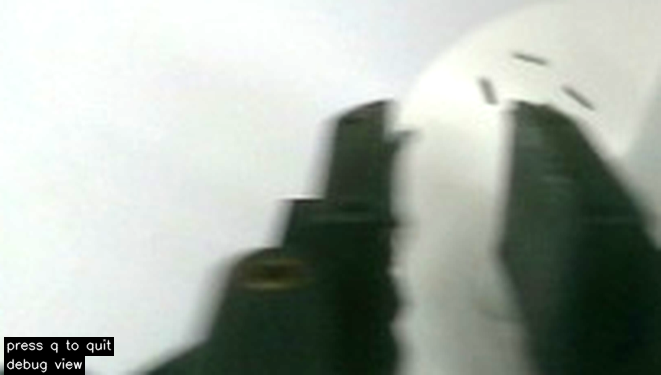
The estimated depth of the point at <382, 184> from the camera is 8.5 centimeters.
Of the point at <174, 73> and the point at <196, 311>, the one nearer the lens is the point at <196, 311>.
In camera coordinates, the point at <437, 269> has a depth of 13.2 centimeters.
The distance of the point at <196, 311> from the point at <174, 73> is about 7.0 centimeters.
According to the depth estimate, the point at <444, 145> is 14.5 centimeters from the camera.
